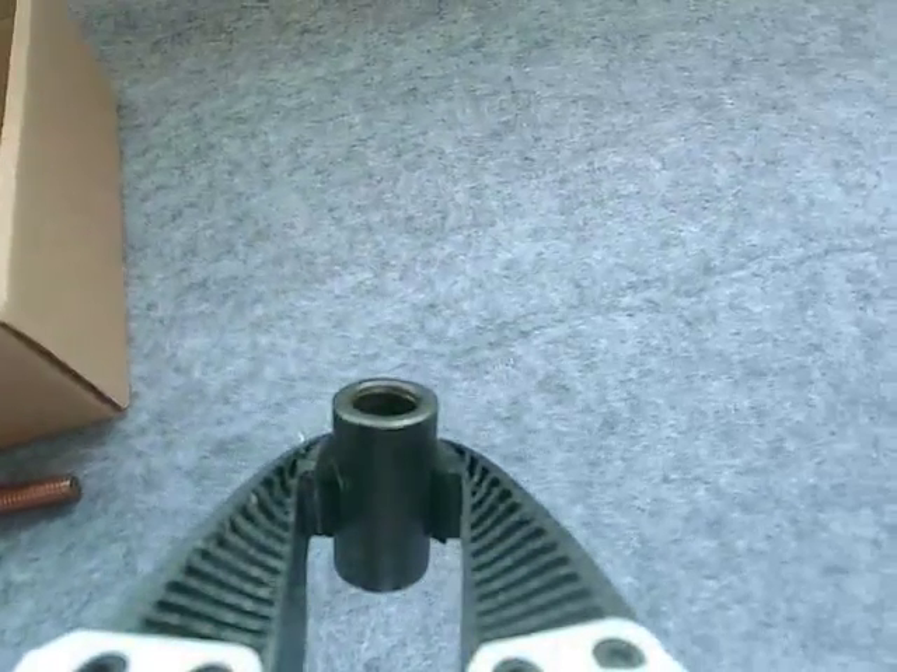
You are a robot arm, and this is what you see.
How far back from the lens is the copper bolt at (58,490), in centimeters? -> 20.5 centimeters
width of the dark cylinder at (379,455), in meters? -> 0.016 meters
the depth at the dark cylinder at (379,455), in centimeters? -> 10.7 centimeters
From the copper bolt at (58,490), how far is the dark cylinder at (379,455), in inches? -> 5.9 inches
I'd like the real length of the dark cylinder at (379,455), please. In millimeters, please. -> 38 millimeters
